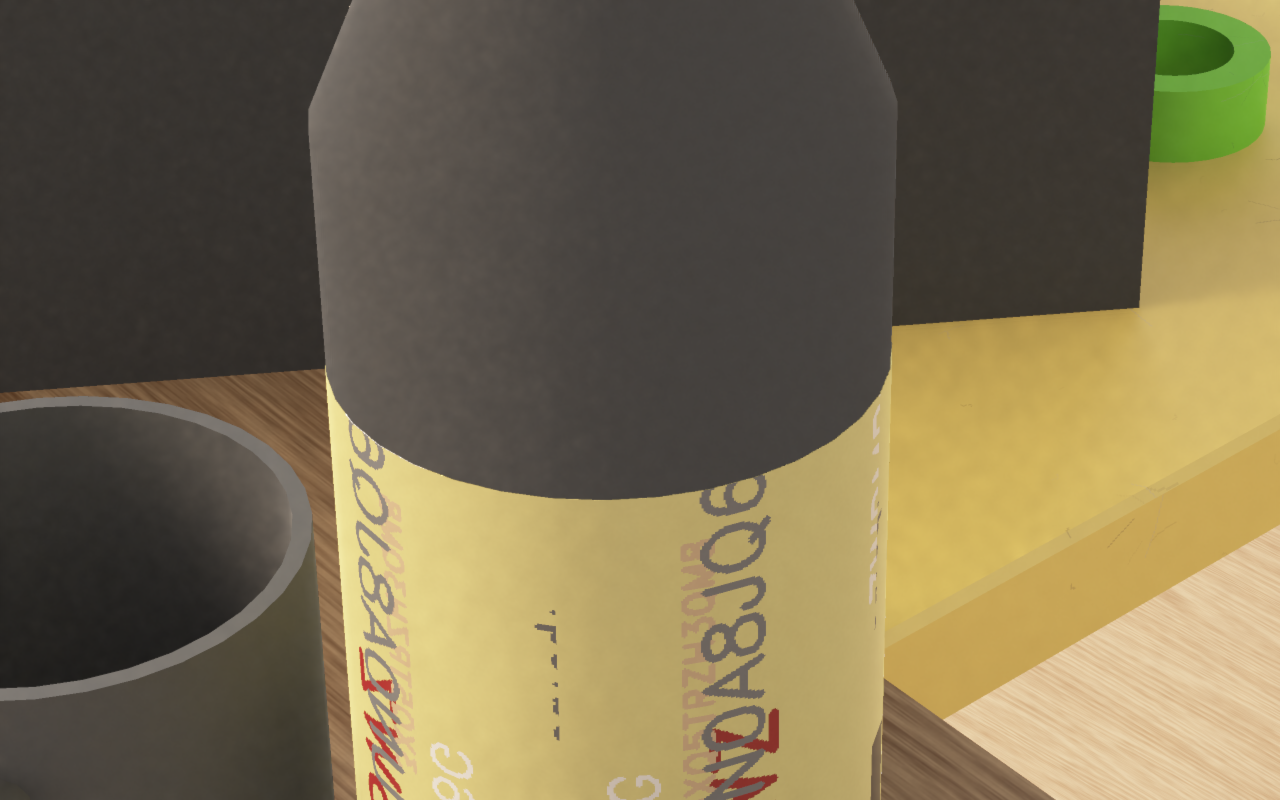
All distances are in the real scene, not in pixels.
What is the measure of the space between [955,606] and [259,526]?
0.18 metres

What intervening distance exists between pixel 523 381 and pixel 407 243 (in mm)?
22

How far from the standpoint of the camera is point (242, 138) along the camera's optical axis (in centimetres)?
72.0

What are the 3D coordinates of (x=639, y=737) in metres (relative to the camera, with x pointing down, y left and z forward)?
(0.044, 0.000, 0.447)

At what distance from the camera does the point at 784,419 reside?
43.0 cm

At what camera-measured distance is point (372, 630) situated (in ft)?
1.51

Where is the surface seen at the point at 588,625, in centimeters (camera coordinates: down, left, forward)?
(2.9, 0.7, 43.8)

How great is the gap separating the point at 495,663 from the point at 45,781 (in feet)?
0.27

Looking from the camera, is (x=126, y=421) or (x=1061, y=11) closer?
(x=126, y=421)

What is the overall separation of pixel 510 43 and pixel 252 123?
12.54 inches

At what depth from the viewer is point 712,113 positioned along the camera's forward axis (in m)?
0.41

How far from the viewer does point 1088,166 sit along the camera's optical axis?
29.46 inches

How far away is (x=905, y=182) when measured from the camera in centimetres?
74.5

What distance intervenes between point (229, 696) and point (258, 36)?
0.24m

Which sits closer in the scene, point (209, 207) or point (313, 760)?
point (313, 760)

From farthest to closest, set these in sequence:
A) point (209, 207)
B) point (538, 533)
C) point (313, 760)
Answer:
1. point (209, 207)
2. point (313, 760)
3. point (538, 533)

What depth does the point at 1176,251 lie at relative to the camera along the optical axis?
79.1cm

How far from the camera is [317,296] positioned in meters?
0.74

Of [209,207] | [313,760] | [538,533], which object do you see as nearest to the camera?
[538,533]

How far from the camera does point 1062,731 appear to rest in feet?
5.63

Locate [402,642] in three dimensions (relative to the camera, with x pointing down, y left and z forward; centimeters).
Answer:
(3.2, 3.1, 45.4)

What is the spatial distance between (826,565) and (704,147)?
0.07 metres
